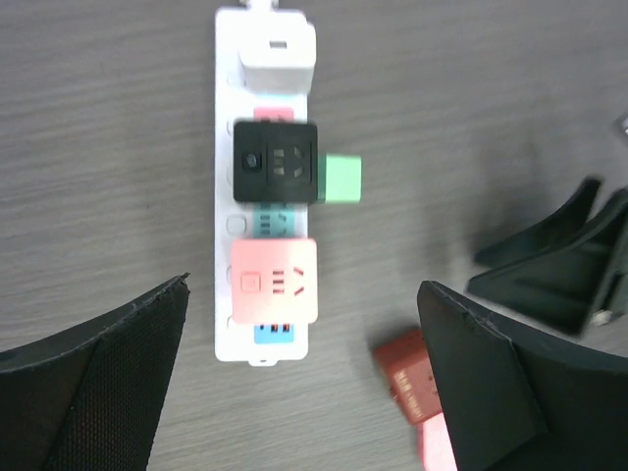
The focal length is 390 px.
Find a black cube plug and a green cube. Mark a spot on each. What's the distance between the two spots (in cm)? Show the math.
Black cube plug: pixel (276, 163), depth ≈ 26.8 cm
Green cube: pixel (340, 180), depth ≈ 33.3 cm
Offset across the image ≈ 4.9 cm
Depth offset = 33.3 - 26.8 = 6.5 cm
Distance = √(offset across the image² + depth offset²) = √(4.9² + 6.5²) = 8.1 cm
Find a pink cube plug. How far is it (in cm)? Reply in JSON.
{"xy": [275, 280], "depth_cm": 26.6}
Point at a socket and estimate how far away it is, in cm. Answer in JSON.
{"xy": [231, 339], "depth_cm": 32.0}
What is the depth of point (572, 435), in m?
0.07
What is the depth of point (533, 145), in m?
0.38
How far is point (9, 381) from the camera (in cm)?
6.0
